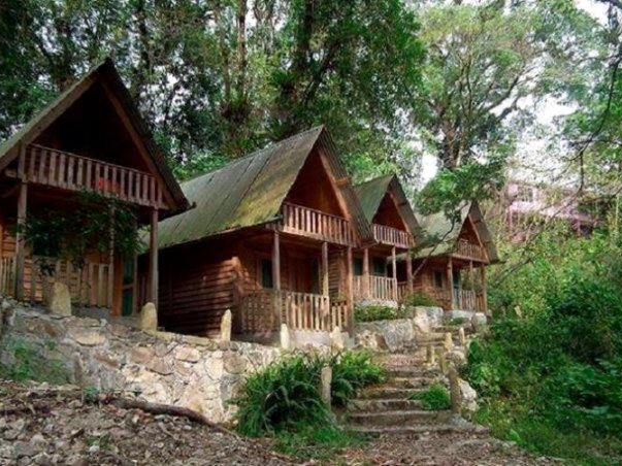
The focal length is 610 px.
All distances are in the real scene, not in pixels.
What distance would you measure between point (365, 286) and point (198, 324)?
7.92 meters

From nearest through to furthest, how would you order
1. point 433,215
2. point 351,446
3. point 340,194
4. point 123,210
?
point 351,446 < point 123,210 < point 340,194 < point 433,215

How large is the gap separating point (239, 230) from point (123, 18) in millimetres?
12836

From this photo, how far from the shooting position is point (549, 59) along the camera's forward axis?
119 feet

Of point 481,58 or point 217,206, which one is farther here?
point 481,58

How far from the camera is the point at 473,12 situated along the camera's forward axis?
109 ft

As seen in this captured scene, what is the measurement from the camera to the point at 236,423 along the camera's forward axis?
10696 mm

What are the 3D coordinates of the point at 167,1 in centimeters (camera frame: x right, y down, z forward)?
(-564, -911, 2415)

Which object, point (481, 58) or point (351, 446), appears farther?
point (481, 58)

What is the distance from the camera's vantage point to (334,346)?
1537cm

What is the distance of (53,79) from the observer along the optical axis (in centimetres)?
2442

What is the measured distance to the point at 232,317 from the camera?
17.2m

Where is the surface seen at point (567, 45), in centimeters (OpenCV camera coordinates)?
(1489, -1085, 3518)

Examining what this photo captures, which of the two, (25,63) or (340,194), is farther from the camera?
(340,194)

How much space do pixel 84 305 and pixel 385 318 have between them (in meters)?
11.5

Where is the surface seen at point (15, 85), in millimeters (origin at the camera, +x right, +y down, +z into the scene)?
(-7747, -3888, 16203)

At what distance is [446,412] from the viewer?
1130cm

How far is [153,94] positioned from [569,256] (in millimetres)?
20109

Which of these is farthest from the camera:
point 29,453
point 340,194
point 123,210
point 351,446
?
point 340,194

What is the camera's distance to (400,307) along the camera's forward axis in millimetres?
23240

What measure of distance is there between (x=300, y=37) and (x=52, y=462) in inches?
764

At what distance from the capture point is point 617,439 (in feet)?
32.3

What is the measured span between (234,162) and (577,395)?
42.7 feet
